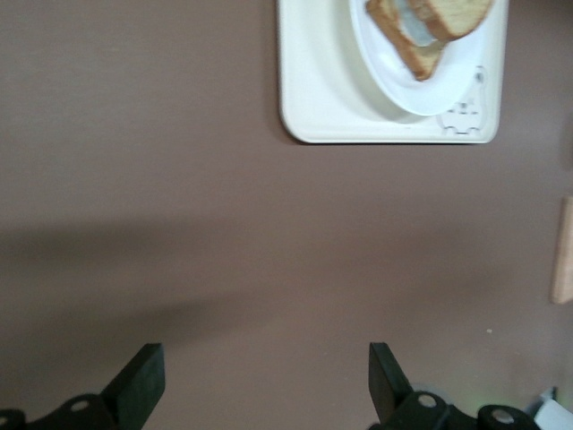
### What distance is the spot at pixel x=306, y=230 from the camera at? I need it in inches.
About 14.7 in

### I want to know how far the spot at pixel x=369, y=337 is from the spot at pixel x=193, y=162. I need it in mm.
About 315 mm

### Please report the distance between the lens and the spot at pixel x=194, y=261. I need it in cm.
About 31.2 cm

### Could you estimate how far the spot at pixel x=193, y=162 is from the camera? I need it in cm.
About 30.0 cm

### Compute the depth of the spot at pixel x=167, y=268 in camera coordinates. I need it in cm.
About 30.0 cm

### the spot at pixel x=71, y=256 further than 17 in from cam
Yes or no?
No

